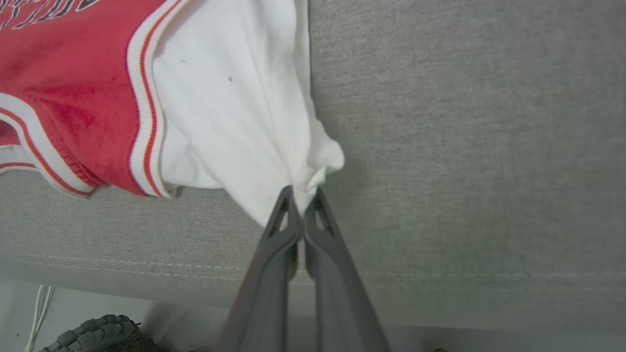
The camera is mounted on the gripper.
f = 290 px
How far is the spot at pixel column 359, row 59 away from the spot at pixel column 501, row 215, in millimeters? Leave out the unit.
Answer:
85
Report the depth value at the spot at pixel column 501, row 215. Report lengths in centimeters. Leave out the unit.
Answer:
10.9
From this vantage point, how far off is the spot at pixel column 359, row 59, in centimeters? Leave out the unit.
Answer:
12.8
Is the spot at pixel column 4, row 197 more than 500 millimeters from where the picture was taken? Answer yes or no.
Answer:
no
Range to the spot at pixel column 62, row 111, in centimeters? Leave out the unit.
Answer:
16.1
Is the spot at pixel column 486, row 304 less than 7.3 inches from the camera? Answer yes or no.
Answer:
yes
